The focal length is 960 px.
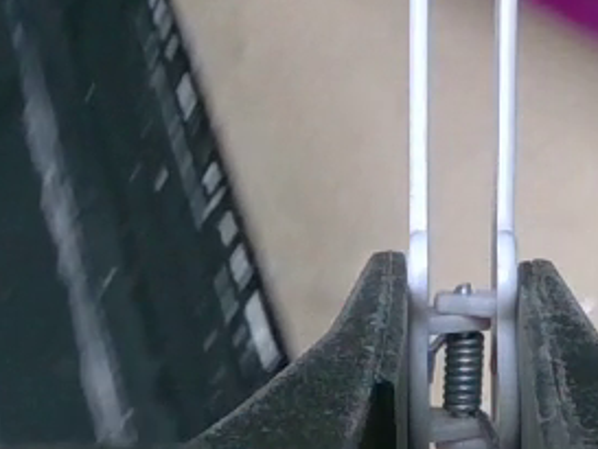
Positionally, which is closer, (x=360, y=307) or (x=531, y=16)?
(x=360, y=307)

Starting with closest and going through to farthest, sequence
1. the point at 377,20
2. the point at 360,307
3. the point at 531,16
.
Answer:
the point at 360,307
the point at 531,16
the point at 377,20

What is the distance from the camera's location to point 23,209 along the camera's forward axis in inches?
15.21

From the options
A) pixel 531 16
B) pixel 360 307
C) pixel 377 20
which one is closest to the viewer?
pixel 360 307

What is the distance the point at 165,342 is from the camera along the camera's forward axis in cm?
35.1

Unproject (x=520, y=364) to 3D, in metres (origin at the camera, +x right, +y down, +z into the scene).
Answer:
(0.026, 0.016, 0.110)

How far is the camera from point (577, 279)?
0.293m

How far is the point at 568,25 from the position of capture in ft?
0.994

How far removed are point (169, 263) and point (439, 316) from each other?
0.240m

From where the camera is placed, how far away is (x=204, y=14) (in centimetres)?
37.8

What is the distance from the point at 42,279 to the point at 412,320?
0.279 meters

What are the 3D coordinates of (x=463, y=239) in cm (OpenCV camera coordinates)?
(5.5, 0.5, 31.2)

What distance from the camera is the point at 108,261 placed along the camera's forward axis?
1.205 ft

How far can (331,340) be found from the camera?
10.9 centimetres

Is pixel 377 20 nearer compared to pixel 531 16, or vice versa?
pixel 531 16

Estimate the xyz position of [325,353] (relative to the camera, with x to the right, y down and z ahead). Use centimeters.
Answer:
(0.3, 1.4, 10.4)

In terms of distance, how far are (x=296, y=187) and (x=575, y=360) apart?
0.252m

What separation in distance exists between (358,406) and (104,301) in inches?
11.22

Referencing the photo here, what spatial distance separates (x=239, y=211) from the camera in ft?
1.154

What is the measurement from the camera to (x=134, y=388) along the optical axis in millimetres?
351

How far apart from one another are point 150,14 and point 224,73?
1.71 inches

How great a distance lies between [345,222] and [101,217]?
9.6 centimetres
